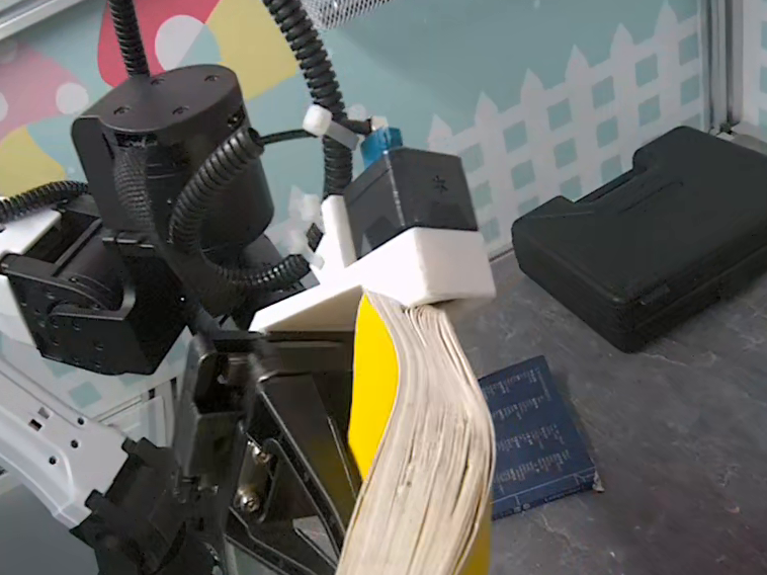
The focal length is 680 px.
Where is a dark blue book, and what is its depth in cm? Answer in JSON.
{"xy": [548, 469], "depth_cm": 56.0}
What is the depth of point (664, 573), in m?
0.477
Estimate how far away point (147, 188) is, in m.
0.262
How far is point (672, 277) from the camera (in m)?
0.598
